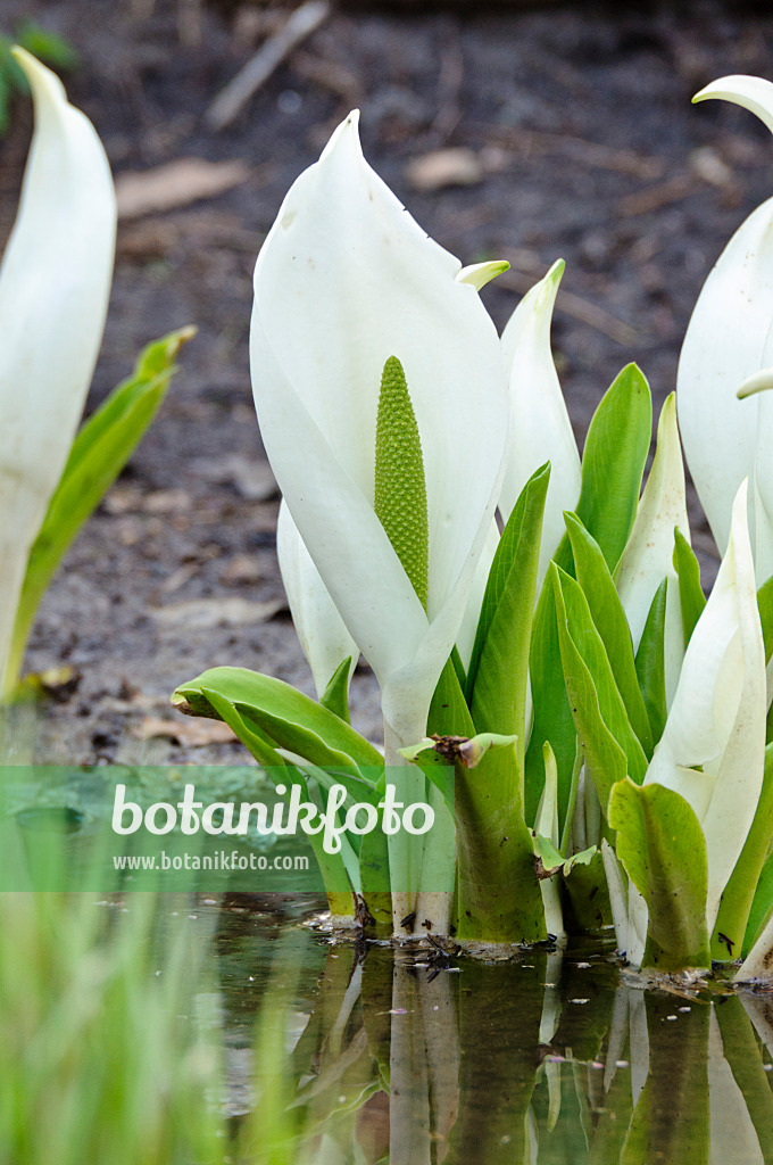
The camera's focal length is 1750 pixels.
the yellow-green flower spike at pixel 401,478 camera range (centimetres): 42.6
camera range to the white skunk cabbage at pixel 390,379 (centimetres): 42.3
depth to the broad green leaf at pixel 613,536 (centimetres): 48.7
